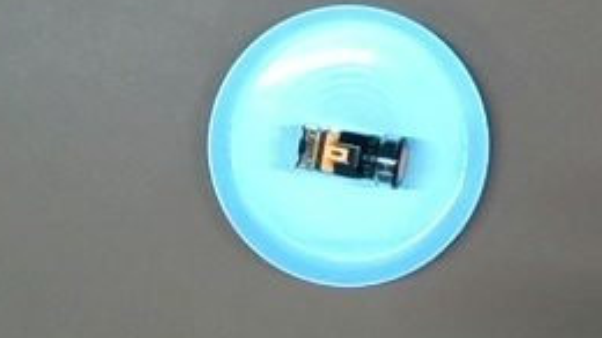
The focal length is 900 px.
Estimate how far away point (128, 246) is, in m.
0.617
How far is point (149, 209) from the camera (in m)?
0.617
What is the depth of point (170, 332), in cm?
61.5
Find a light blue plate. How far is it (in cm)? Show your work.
Location: (353, 68)
Endpoints: (209, 147), (487, 147)
Apparent size = 487 − 209 = 278 px
Real size ≈ 18.6 cm
Depth = focal length × real size ÷ apparent size = 900 × 18.6 ÷ 278 = 60.2 cm
